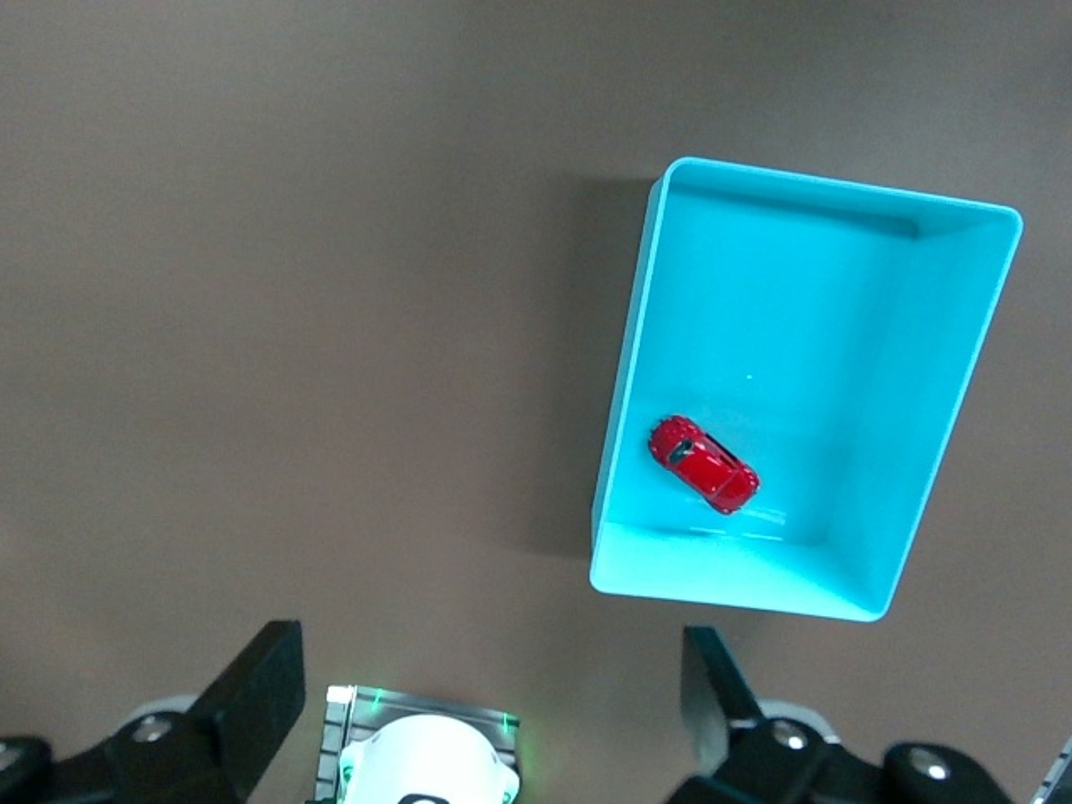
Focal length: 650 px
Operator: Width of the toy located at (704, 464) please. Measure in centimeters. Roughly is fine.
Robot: 4 centimeters
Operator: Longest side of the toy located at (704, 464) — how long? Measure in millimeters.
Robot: About 81 millimeters, I think.
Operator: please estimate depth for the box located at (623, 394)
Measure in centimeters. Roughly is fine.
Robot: About 41 centimeters.
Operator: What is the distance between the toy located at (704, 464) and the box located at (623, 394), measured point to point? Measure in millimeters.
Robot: Approximately 89 millimeters.
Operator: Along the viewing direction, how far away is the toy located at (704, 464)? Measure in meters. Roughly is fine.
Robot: The depth is 0.45 meters.
